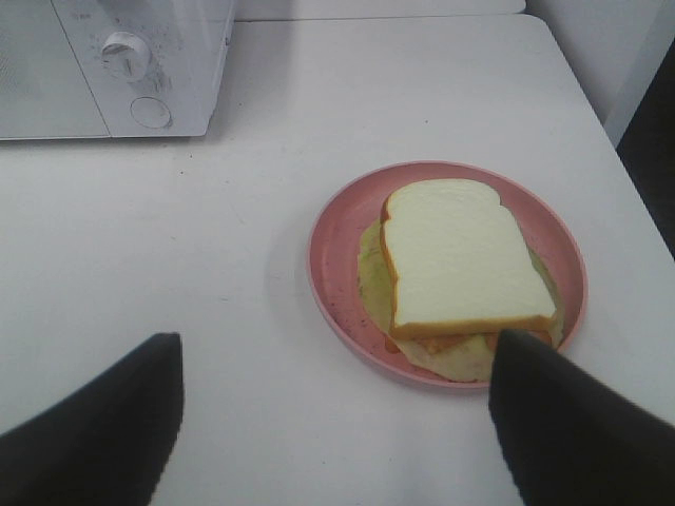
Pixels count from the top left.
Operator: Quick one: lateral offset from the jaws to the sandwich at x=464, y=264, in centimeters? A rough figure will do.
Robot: right 10 centimeters
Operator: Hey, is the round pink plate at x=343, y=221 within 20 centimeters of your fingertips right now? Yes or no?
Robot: no
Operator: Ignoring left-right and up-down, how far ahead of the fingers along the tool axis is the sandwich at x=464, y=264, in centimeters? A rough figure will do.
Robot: 24 centimeters
